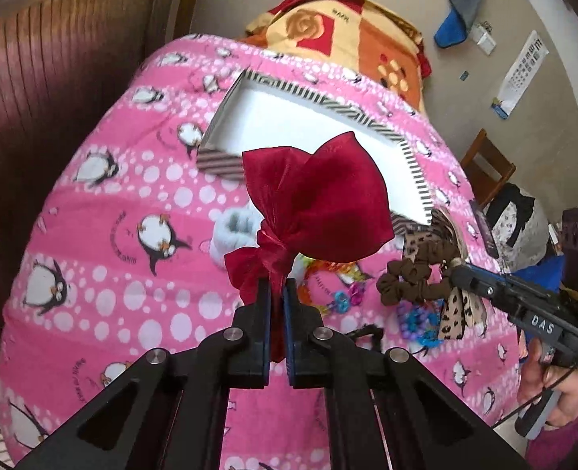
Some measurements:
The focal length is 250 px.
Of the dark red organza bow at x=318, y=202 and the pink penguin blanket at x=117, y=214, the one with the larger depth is the pink penguin blanket.
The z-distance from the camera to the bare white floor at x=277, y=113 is 35.2 centimeters.
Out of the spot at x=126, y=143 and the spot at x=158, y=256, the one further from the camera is the spot at x=126, y=143.
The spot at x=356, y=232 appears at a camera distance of 9.4 centimeters.
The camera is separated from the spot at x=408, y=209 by 36.1 centimeters.
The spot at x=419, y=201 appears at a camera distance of 35.6 centimeters.
